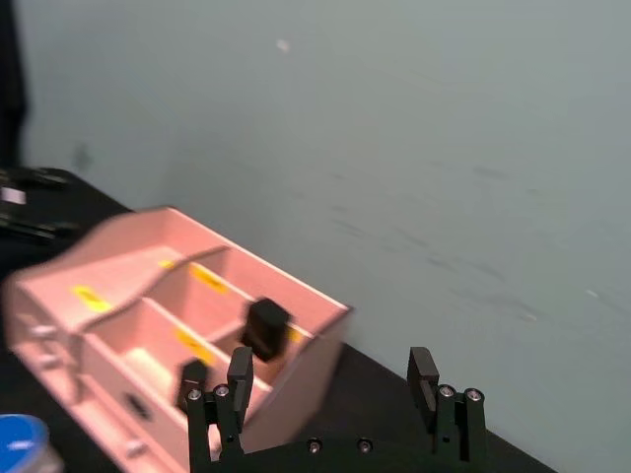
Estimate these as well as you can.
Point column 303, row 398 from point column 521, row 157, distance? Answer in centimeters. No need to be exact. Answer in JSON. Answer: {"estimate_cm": 33}
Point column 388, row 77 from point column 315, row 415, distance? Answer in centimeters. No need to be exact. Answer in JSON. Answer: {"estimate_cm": 39}
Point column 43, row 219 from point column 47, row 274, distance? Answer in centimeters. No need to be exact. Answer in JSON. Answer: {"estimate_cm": 33}
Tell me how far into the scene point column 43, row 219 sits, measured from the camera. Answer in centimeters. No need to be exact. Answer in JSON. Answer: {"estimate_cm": 66}
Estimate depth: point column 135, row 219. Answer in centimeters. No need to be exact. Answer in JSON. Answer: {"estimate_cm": 46}
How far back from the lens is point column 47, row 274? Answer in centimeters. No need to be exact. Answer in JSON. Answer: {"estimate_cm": 39}
